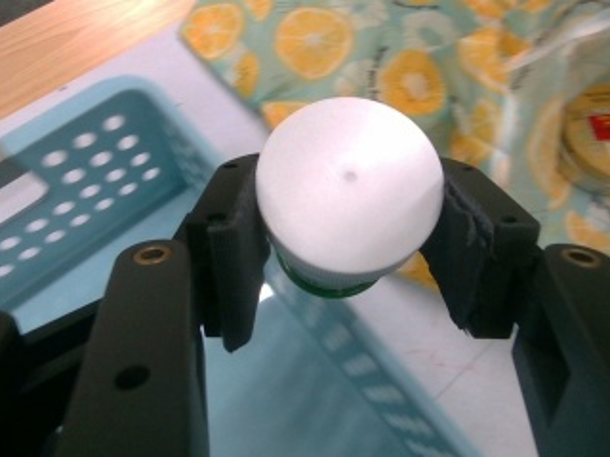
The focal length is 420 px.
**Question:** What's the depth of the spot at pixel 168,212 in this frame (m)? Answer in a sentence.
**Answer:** In camera coordinates, the spot at pixel 168,212 has a depth of 0.250 m.

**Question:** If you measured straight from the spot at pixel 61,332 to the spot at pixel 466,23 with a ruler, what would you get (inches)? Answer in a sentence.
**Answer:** The spot at pixel 466,23 lies at a distance from the spot at pixel 61,332 of about 12.5 in.

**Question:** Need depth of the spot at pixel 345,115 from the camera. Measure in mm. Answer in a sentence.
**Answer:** The depth of the spot at pixel 345,115 is 85 mm.

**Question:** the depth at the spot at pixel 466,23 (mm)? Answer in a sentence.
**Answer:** Seen from the camera, the spot at pixel 466,23 lies at a depth of 292 mm.

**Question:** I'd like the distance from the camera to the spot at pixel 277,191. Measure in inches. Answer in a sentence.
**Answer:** From the lens, the spot at pixel 277,191 is about 3.1 in away.

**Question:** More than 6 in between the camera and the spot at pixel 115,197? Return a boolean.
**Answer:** true

